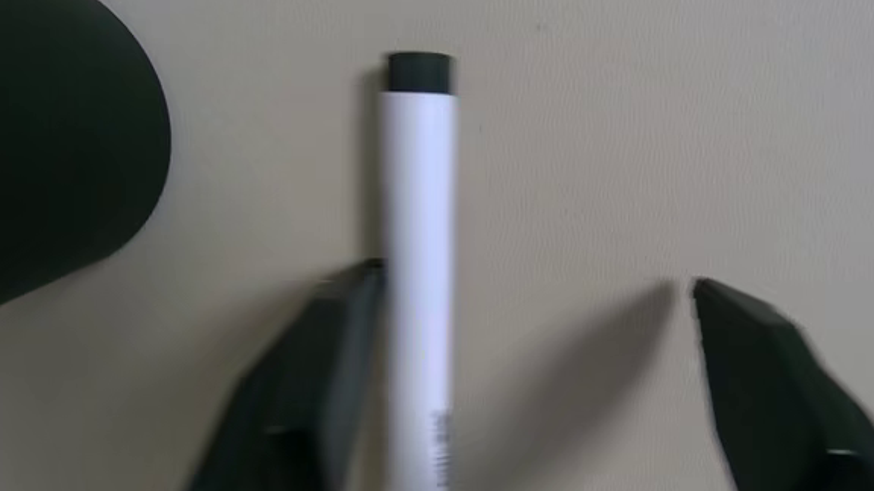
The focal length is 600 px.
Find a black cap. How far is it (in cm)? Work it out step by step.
Location: (413, 70)
Edges: (387, 72), (449, 72)
Apparent size = 449 − 387 = 62 px
Physical size ≈ 1.2 cm
Depth = focal length × physical size ÷ apparent size = 600 × 1.2 ÷ 62 = 11.6 cm
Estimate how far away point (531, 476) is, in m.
0.142
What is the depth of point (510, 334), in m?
0.134
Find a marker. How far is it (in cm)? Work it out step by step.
Location: (419, 105)
Edges: (389, 296), (451, 296)
Apparent size = 451 − 389 = 62 px
Physical size ≈ 1.3 cm
Depth = focal length × physical size ÷ apparent size = 600 × 1.3 ÷ 62 = 12.6 cm
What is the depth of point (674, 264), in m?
0.129
